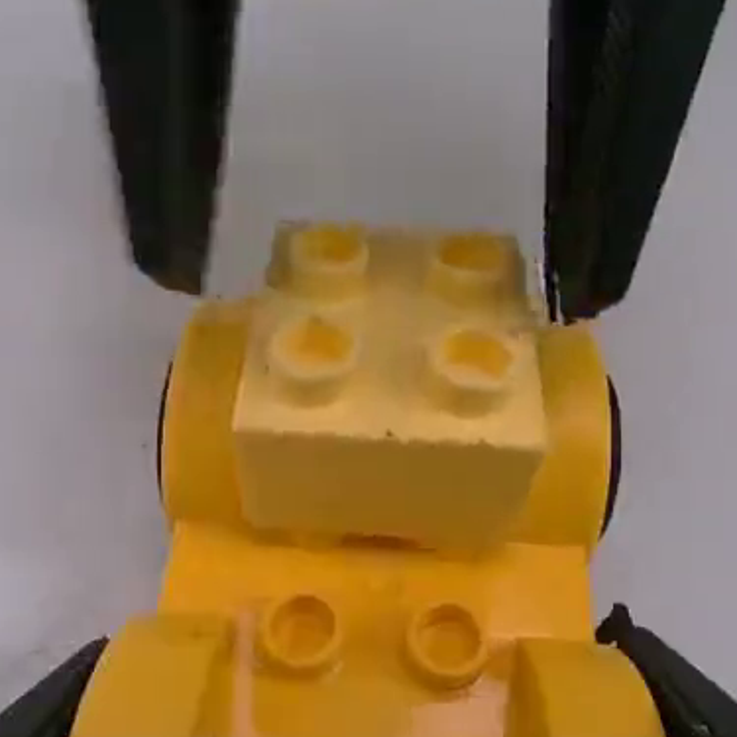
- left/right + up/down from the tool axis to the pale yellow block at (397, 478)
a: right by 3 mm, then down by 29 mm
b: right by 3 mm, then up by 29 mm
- b: right by 3 mm, then up by 29 mm
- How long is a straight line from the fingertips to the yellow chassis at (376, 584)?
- 13 mm
